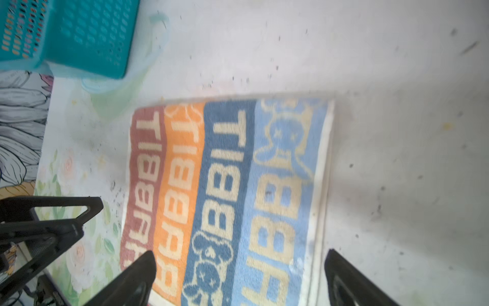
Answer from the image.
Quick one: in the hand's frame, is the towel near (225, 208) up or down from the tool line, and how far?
Down 4.3 centimeters.

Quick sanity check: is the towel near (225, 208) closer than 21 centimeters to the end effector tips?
Yes.

